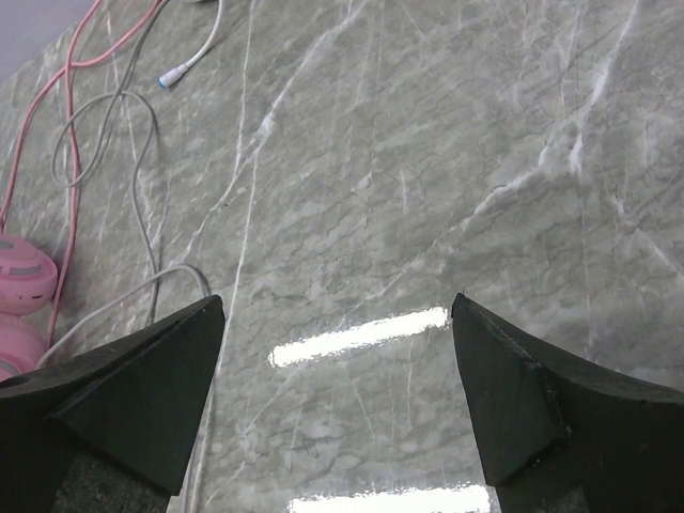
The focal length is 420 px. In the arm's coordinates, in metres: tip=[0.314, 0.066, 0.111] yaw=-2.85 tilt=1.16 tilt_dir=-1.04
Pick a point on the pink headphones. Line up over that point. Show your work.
Pink headphones: at (27, 269)
Going straight down, the gripper lands at: (431, 322)
Offset right in the picture ≈ -0.363 m
Offset up in the picture ≈ 0.056 m
Picture right, in the arm's axes = (cos(yaw), sin(yaw)) = (cos(-2.85), sin(-2.85)) = (-0.958, -0.287)
Picture up, in the arm's axes = (-sin(yaw), cos(yaw)) = (0.287, -0.958)
Move = offset right * picture right + offset up * picture up = -0.363 * (-0.958, -0.287) + 0.056 * (0.287, -0.958) = (0.364, 0.051) m
Goal = tip + move = (0.314, 0.066) + (0.364, 0.051) = (0.678, 0.117) m
Length of the move = sqrt(0.364^2 + 0.051^2) = 0.368 m
Lined up to begin with (within 0.02 m)? 0.368 >= 0.02, so no
